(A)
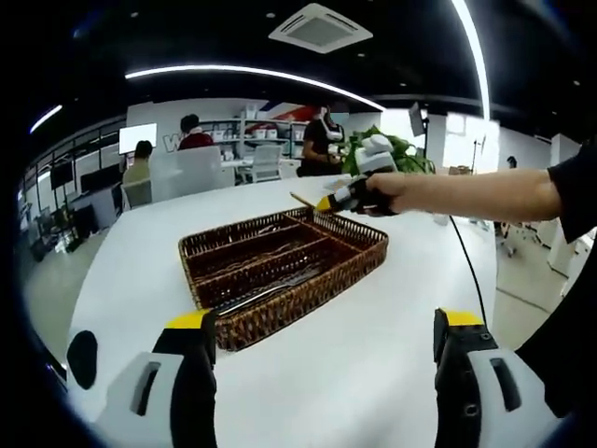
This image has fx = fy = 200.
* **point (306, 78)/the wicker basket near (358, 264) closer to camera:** The wicker basket near (358, 264)
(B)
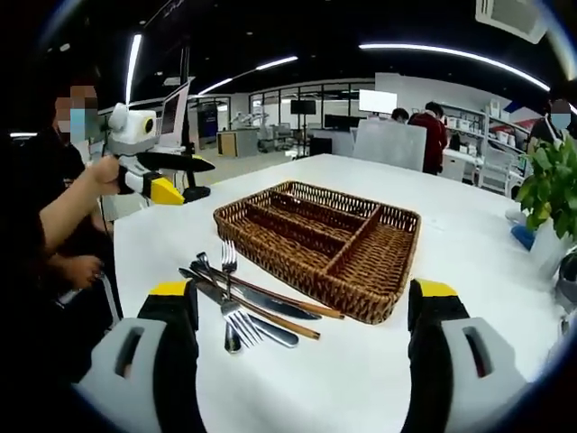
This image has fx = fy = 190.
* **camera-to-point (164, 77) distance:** 332.6 cm
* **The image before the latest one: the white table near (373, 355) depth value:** 18.8 cm
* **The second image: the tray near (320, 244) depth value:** 30.7 cm
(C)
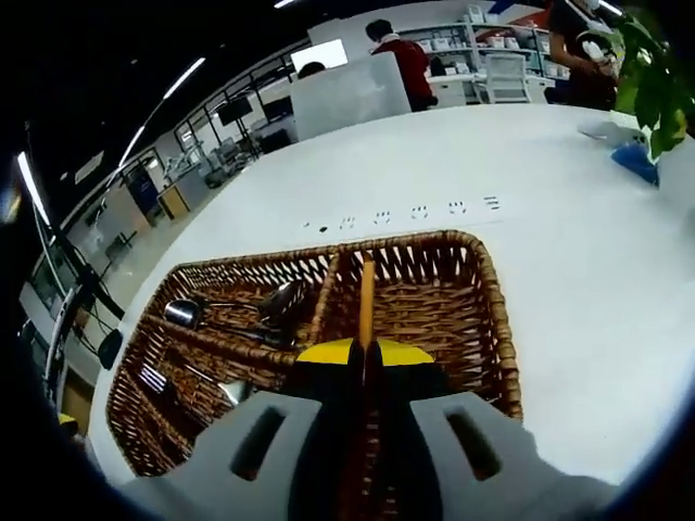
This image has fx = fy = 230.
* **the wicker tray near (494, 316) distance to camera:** 8.9 cm
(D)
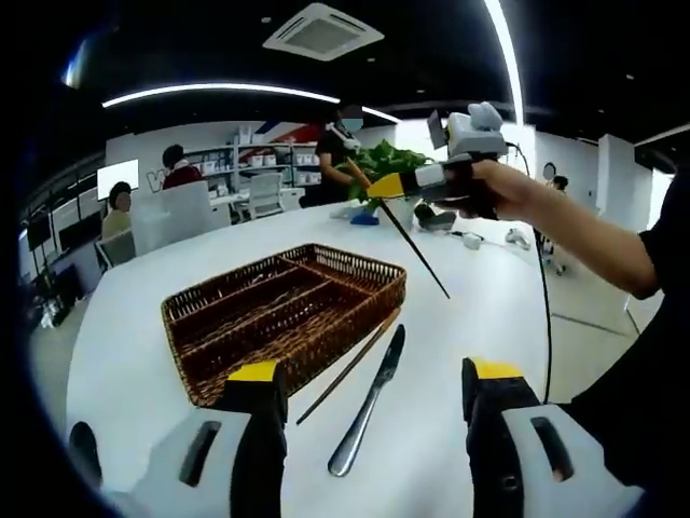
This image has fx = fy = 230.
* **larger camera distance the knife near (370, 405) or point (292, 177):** Point (292, 177)
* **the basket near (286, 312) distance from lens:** 28.4 cm
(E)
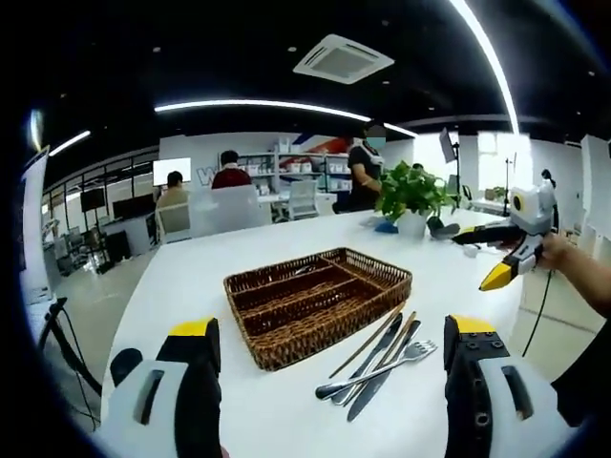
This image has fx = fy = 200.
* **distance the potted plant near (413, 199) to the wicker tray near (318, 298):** 56.7 cm
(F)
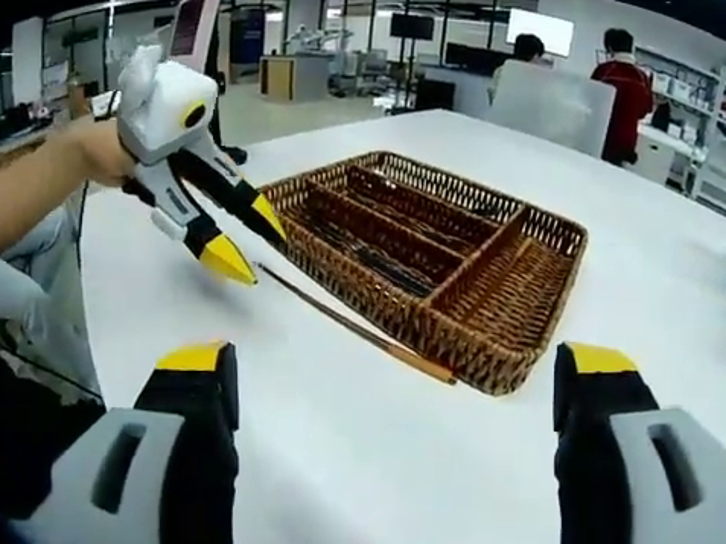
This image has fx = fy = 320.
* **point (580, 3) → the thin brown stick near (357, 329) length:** 564.5 cm
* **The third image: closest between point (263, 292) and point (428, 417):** Point (428, 417)
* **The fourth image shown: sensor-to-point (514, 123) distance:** 340.7 cm
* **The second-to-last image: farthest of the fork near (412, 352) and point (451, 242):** Point (451, 242)
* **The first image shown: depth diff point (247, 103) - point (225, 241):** 383.5 cm
